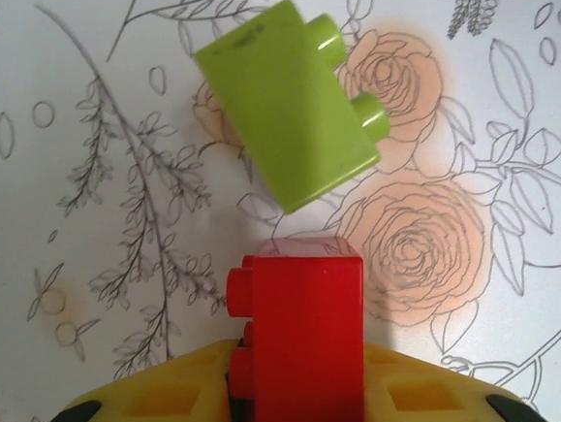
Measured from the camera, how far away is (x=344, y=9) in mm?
93

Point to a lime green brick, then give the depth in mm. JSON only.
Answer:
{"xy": [287, 103], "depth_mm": 64}

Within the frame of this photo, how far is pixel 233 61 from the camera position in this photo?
0.209 feet

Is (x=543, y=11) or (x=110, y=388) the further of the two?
(x=543, y=11)

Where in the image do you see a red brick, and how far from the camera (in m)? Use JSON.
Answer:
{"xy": [301, 345], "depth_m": 0.064}

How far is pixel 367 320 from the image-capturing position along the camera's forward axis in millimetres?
96

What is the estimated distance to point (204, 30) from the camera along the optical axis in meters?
0.094

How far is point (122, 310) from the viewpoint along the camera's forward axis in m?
0.097

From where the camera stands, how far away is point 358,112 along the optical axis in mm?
65

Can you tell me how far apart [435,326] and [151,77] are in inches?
3.77

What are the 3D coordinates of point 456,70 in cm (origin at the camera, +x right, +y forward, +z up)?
(4.4, 9.3, 3.5)

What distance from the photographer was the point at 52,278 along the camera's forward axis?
97 millimetres

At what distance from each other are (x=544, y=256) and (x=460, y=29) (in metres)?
0.061

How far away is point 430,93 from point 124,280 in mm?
91

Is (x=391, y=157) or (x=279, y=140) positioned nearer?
(x=279, y=140)

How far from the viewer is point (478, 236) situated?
0.310 feet

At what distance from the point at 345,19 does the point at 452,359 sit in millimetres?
90

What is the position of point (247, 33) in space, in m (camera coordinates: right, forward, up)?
(-0.005, 0.063, 0.030)
